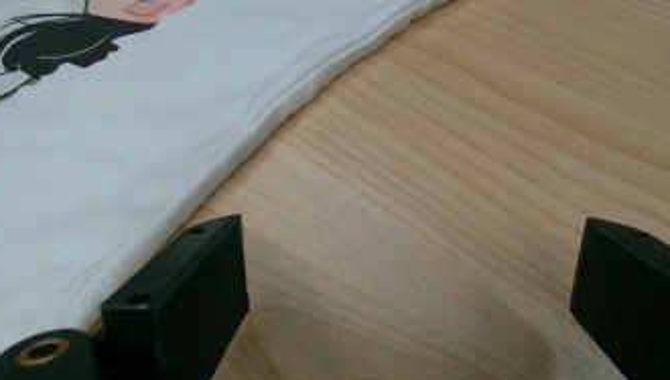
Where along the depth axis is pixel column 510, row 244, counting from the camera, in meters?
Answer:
Maybe 0.119 meters.
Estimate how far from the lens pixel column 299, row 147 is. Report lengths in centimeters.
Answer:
Its depth is about 14.1 centimeters.
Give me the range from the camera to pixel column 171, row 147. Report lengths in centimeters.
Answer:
13.6 centimeters or so.
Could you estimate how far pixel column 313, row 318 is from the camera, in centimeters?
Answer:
Close to 10.9 centimeters.
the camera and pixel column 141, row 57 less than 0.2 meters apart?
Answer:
Yes.
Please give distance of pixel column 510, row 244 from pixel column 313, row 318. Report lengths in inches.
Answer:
2.3 inches or so.
